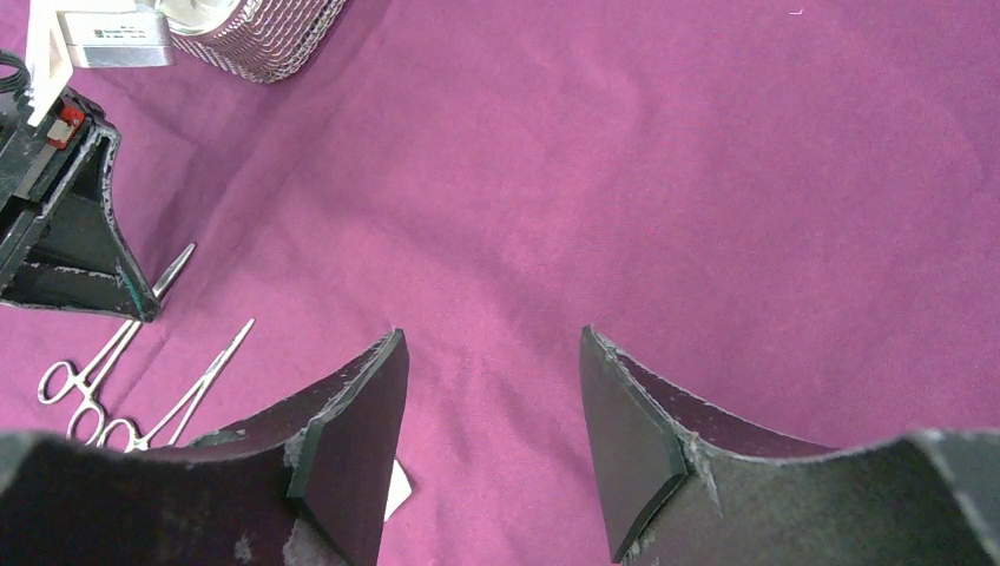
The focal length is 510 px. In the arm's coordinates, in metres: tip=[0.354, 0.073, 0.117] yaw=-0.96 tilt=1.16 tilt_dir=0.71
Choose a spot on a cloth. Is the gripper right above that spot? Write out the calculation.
Cloth: pixel (689, 173)
Where the gripper would land: (544, 372)
Offset right in the picture ≈ 0.076 m
Offset up in the picture ≈ 0.096 m
Picture right, in the arm's axes = (cos(yaw), sin(yaw)) = (cos(-0.96), sin(-0.96)) = (0.574, -0.819)
Picture up, in the arm's axes = (-sin(yaw), cos(yaw)) = (0.819, 0.574)
Move = offset right * picture right + offset up * picture up = 0.076 * (0.574, -0.819) + 0.096 * (0.819, 0.574) = (0.122, -0.007) m
New position = tip + move = (0.354, 0.073) + (0.122, -0.007) = (0.476, 0.066) m
Distance to move = sqrt(0.122^2 + (-0.007)^2) = 0.122 m
Lined up (within 0.02 m)? 0.122 >= 0.02, so no
